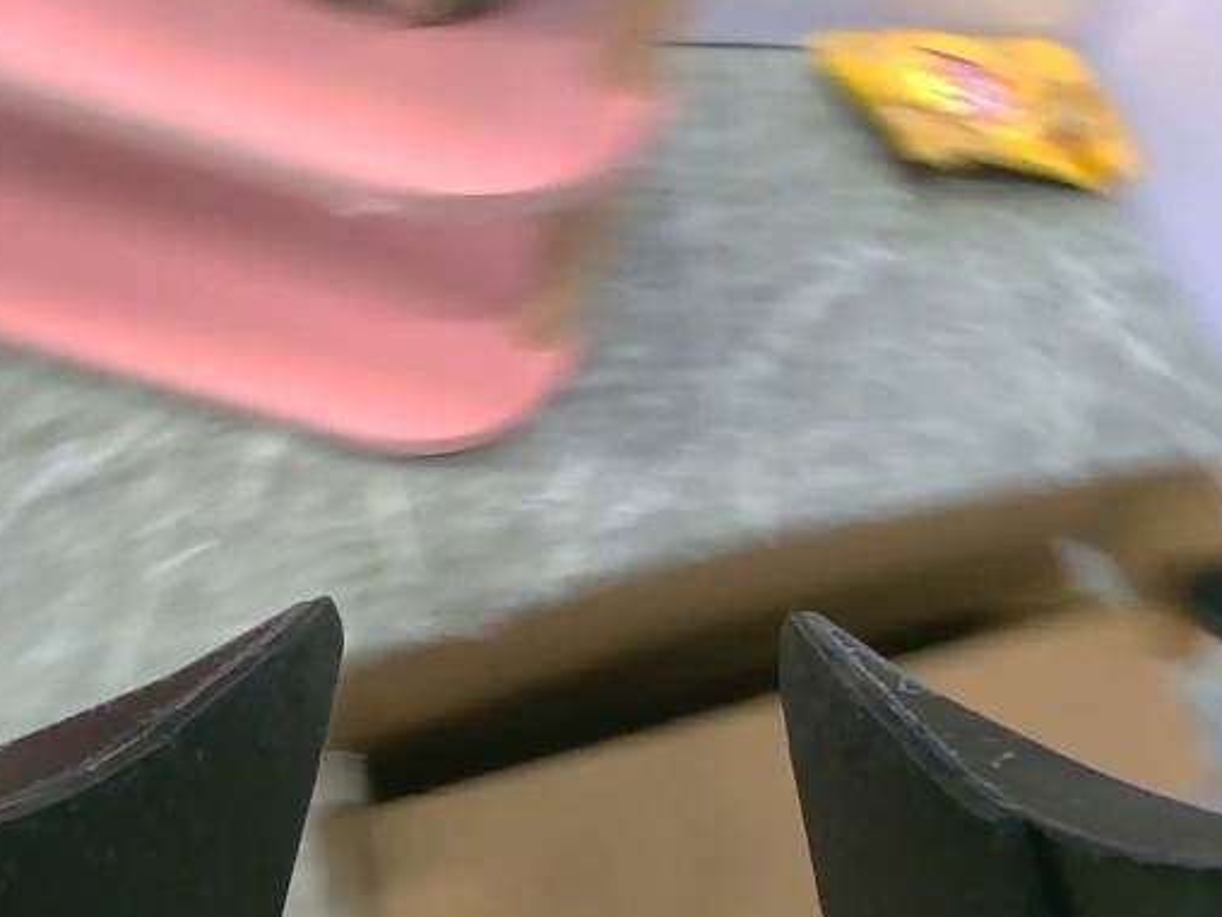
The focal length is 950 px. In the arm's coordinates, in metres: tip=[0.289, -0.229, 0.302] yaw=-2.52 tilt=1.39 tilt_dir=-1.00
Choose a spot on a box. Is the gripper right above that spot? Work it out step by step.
Box: at (576, 845)
Spot straight below the gripper: (462, 780)
Offset right in the image ≈ 0.030 m
Offset up in the image ≈ -0.015 m
Image right, in the arm's axes = (cos(yaw), sin(yaw)) = (cos(-2.52), sin(-2.52)) = (-0.813, -0.582)
Image up, in the arm's axes = (-sin(yaw), cos(yaw)) = (0.582, -0.813)
Move = offset right · image right + offset up · image up = 0.030 · (-0.813, -0.582) + (-0.015) · (0.582, -0.813) = (-0.033, -0.005) m
Target = tip + move = (0.289, -0.229) + (-0.033, -0.005) = (0.256, -0.234) m
Length of the move = √((-0.033)² + (-0.005)²) = 0.033 m
Lined up (within 0.02 m)? 0.033 ≥ 0.02, so no
